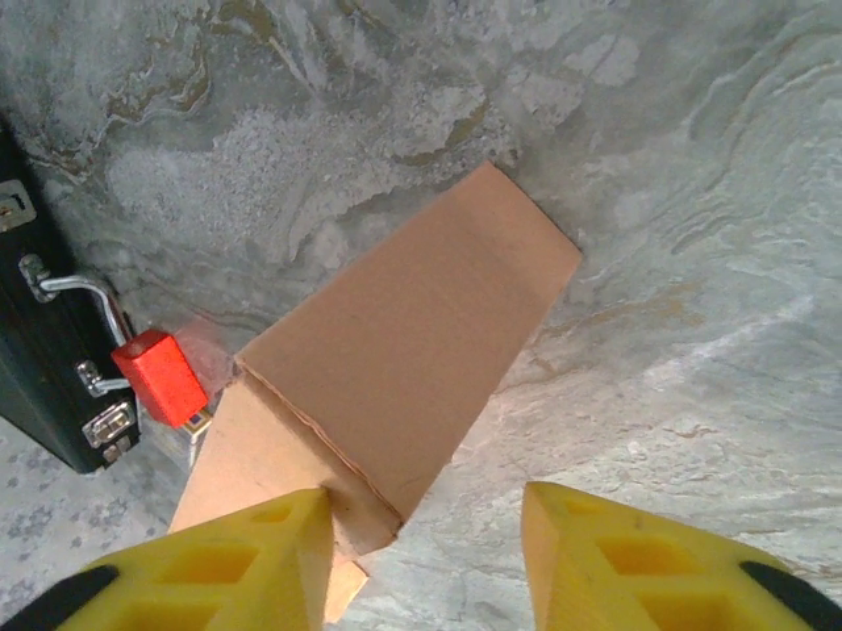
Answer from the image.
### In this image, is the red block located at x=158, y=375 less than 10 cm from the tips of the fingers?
no

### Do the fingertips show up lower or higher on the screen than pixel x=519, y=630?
higher

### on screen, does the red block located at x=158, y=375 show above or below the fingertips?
above

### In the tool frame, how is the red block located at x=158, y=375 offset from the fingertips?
left 17.3 cm, down 10.5 cm, forward 21.6 cm

